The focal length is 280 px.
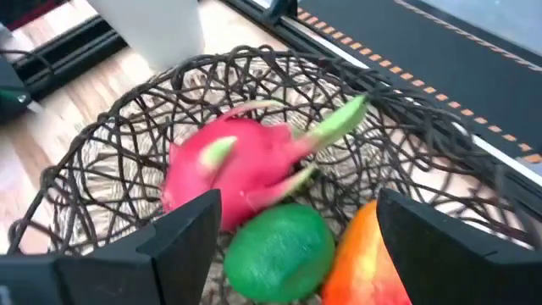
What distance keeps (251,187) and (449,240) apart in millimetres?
167

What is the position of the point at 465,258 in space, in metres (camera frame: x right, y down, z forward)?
(0.044, 0.024, 0.063)

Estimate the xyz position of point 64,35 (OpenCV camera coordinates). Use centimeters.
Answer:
(-31.4, -17.9, 41.0)

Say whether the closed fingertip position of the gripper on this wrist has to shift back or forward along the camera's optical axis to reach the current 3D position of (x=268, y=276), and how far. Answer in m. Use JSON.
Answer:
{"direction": "forward", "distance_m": 0.088}

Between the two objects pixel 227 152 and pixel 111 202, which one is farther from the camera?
pixel 111 202

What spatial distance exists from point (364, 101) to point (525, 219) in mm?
182

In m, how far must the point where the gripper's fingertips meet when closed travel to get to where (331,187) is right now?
0.194

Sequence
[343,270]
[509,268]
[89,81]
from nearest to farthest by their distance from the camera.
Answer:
[509,268] < [343,270] < [89,81]

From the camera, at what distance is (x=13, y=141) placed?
358mm

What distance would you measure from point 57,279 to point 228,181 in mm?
182

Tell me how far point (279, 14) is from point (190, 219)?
1.259 feet

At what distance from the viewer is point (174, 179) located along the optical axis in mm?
225

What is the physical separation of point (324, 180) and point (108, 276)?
0.266 m

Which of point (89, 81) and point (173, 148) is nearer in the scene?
point (173, 148)

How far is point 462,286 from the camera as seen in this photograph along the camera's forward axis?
2.50 inches

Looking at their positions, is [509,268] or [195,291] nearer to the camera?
[509,268]

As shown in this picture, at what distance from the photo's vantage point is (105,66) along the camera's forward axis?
1.339ft

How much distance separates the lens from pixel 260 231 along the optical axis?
0.209 m

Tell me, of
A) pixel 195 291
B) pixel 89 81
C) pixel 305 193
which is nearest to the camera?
pixel 195 291

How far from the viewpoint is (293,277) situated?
19.6 centimetres

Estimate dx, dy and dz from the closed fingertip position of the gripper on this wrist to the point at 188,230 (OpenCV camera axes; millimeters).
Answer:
(-33, 3, -34)

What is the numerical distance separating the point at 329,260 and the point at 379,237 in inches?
1.64

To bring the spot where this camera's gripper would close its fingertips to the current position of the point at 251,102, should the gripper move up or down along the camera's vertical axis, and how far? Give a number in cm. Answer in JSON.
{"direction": "up", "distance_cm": 6.4}

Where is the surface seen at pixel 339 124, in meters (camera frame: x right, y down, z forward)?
(0.058, -0.025, 0.236)

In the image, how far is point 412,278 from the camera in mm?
83

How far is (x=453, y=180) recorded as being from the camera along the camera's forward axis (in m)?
0.288

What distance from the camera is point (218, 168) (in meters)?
0.214
